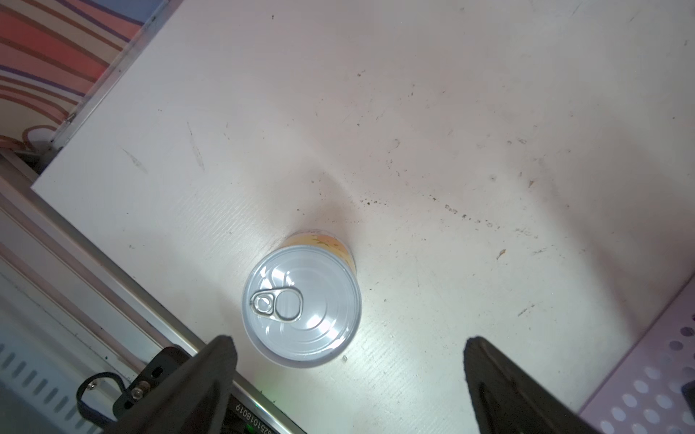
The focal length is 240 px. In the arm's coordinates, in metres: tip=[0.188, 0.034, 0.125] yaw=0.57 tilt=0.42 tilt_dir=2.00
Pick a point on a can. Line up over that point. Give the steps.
Can: pixel (302, 297)
Spot straight below the gripper: (343, 294)
Gap right in the image ≈ -0.025 m
Gap up in the image ≈ 0.000 m
Image right, in the arm's axes = (cos(yaw), sin(yaw)) = (cos(0.57), sin(0.57)) = (0.842, 0.540)
Image up, in the arm's axes = (-sin(yaw), cos(yaw)) = (-0.540, 0.842)
Move = gap right × image right + gap up × image up = -0.025 × (0.842, 0.540) + 0.000 × (-0.540, 0.842) = (-0.021, -0.014) m
Goal = tip + move = (0.188, 0.034) + (-0.021, -0.014) = (0.167, 0.020) m
Distance to move = √((-0.021)² + (-0.014)²) = 0.025 m
Already lined up (within 0.02 m)? 0.025 ≥ 0.02, so no
